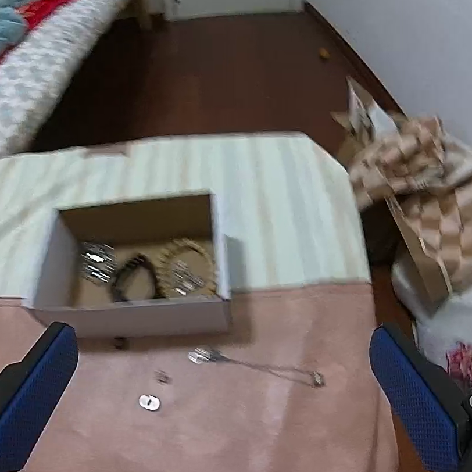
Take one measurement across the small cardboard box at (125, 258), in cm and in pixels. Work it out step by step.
Real size: about 13.6 cm
Opposite edges: (123, 201), (129, 337)
Size in pixels = sqrt((129 - 123)^2 + (337 - 201)^2) = 136 px
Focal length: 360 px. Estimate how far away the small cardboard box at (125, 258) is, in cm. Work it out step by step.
Distance from the camera = focal length * real size / size in pixels = 360 * 13.6 / 136 = 36.0 cm
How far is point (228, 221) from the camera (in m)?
0.41
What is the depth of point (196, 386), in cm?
29.6
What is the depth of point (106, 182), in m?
0.47
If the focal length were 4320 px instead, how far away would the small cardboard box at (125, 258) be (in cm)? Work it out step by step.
Distance from the camera = focal length * real size / size in pixels = 4320 * 13.6 / 136 = 432.0 cm
